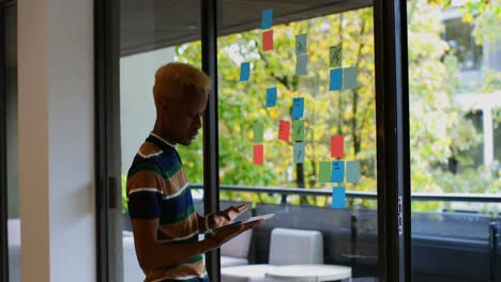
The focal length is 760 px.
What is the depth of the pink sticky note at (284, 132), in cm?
345.9
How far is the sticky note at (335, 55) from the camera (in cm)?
284.6
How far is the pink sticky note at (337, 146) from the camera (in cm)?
310.9
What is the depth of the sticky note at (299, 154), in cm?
315.4
